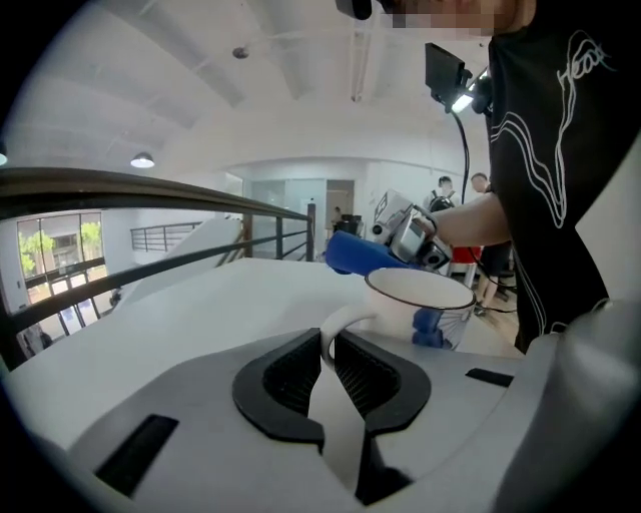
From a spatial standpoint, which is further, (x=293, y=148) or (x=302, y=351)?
(x=293, y=148)

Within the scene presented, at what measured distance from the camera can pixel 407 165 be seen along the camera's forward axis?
2.567 m

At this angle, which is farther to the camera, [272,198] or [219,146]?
[272,198]

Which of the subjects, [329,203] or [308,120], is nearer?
[308,120]

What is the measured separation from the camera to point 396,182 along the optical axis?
267.2 centimetres

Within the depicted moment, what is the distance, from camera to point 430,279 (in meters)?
0.132

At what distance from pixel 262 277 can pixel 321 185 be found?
4685 millimetres

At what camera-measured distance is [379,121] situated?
2340 millimetres

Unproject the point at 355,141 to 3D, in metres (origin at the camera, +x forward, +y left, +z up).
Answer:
(2.492, -0.573, 2.212)

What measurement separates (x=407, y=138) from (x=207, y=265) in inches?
170.60

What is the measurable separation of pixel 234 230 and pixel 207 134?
2.561m

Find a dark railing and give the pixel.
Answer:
(150,185)

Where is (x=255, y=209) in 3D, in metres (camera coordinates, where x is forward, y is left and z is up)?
(0.845, 0.418, 0.279)

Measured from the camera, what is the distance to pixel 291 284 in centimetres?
35.4

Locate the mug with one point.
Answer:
[421,301]

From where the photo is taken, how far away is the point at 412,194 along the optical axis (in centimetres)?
268.8

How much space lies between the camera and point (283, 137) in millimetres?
2534

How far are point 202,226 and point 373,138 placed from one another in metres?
3.412

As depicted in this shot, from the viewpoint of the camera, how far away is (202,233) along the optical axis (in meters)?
1.942
